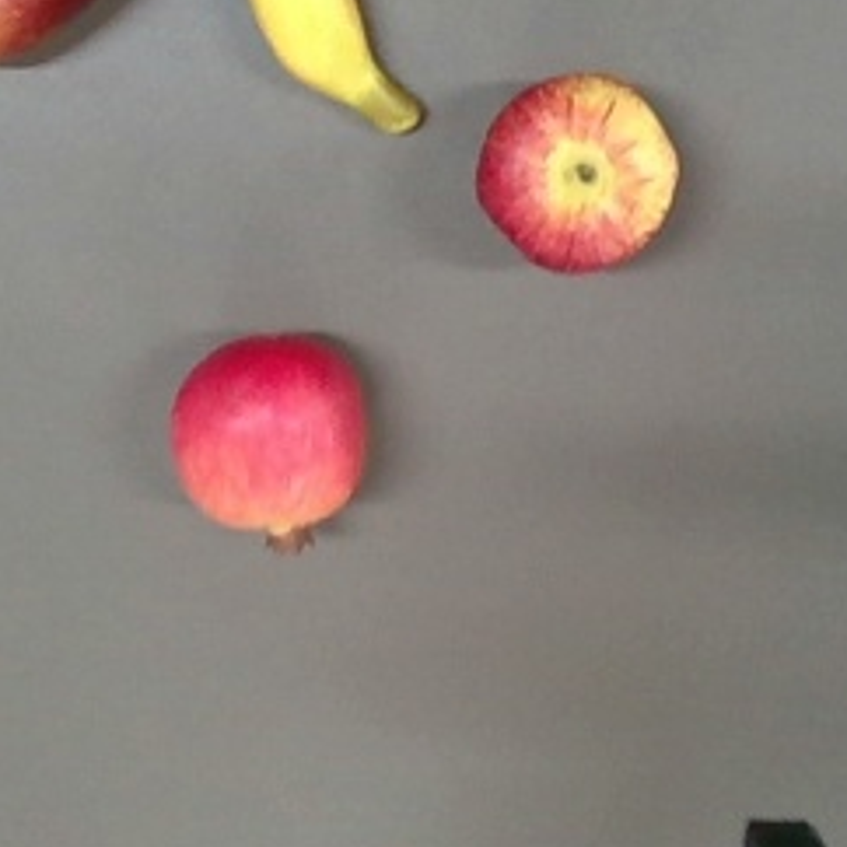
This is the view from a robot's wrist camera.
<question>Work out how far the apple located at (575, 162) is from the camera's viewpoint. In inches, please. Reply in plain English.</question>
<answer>It's about 19.1 inches away.</answer>
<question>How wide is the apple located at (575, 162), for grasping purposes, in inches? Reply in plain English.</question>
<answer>Around 2.8 inches across.</answer>
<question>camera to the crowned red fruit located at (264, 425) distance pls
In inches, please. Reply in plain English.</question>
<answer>The camera is 20.2 inches from the crowned red fruit located at (264, 425).</answer>
